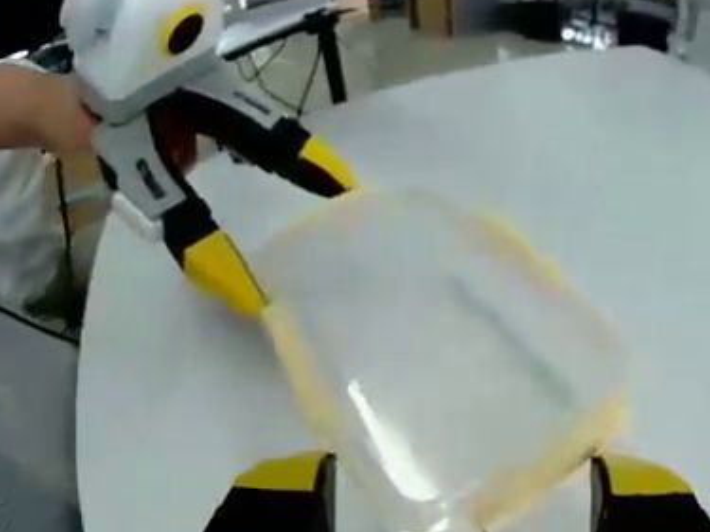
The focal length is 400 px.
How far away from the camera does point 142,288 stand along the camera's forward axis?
0.344 metres

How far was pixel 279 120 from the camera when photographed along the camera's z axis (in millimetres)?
221

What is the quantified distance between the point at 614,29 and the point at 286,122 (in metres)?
4.881

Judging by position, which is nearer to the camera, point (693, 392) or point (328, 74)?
point (693, 392)

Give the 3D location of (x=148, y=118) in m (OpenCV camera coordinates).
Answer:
(-0.114, -0.077, 0.183)

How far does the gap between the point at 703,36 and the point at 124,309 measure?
3.927 ft

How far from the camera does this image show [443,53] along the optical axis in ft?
11.626

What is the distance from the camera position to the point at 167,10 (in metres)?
0.144

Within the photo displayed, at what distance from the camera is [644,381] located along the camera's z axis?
0.164 meters

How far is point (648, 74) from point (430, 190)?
22.23 inches

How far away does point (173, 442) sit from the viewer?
0.215 m

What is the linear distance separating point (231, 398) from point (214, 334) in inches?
2.34

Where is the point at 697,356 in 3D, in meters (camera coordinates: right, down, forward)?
(0.190, 0.052, 0.161)

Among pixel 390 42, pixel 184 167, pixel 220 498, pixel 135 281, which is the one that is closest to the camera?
pixel 220 498

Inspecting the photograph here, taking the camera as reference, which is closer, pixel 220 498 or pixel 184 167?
pixel 220 498

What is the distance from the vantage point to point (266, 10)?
0.643 m

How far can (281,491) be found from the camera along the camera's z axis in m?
0.083

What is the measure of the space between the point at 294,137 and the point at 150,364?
0.193 metres

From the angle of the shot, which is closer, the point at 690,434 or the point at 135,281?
the point at 690,434

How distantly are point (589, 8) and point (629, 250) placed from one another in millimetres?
5099

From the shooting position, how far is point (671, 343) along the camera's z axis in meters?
0.173

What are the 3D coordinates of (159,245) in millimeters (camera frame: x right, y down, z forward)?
(-212, -23, 394)

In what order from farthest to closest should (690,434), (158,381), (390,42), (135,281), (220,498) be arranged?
(390,42) → (135,281) → (158,381) → (220,498) → (690,434)
